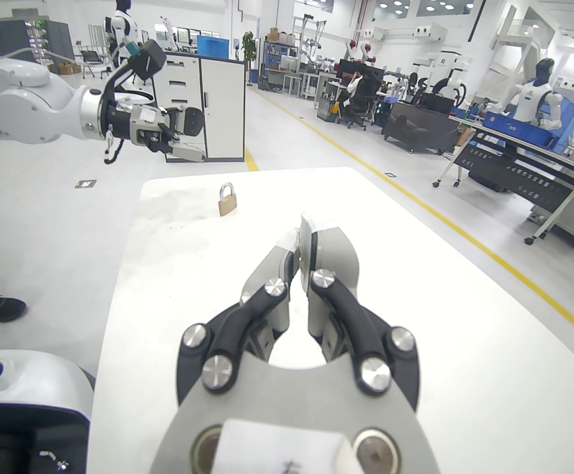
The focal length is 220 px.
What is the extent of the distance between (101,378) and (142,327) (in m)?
0.062

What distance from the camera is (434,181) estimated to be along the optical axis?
2.567 m

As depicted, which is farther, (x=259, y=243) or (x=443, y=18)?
(x=443, y=18)

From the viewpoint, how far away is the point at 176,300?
0.277 metres

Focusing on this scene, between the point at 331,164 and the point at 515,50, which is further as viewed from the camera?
the point at 515,50

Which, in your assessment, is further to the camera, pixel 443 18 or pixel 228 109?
pixel 443 18

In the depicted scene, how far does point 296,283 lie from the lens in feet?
1.048

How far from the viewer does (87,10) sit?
355.3 cm

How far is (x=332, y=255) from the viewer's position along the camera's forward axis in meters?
0.099

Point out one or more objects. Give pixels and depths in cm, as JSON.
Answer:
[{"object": "lock", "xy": [226, 199], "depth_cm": 42.9}]

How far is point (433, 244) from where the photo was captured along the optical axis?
0.436 meters

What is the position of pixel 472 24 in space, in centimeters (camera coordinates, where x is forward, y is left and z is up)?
(379.2, -351.4, 385.4)

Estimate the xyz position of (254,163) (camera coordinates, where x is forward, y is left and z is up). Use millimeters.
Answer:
(2238, 391, 614)

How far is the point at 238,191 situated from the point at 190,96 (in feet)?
5.505

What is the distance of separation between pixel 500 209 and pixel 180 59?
3322 millimetres

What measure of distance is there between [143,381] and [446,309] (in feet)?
1.325

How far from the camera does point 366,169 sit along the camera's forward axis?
2550 mm

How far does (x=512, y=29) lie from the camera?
3.488 meters
